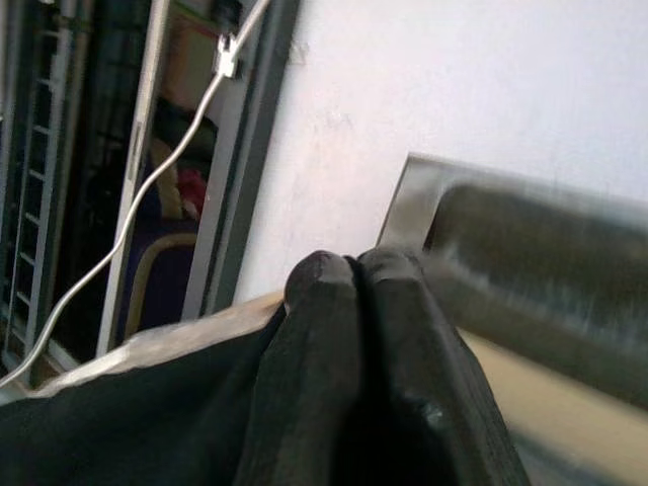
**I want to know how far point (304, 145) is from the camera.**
In this image, the depth of point (304, 145) is roughly 689 millimetres.

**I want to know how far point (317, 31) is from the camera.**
In this image, the depth of point (317, 31) is roughly 662 millimetres.

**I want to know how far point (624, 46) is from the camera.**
In this image, the depth of point (624, 46) is roughly 431 millimetres.

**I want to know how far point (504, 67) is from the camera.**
In this image, the depth of point (504, 67) is roughly 504 millimetres.

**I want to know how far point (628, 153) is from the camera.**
In this image, the depth of point (628, 153) is roughly 426 millimetres.

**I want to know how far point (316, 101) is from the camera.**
In this image, the depth of point (316, 101) is roughly 670 millimetres.

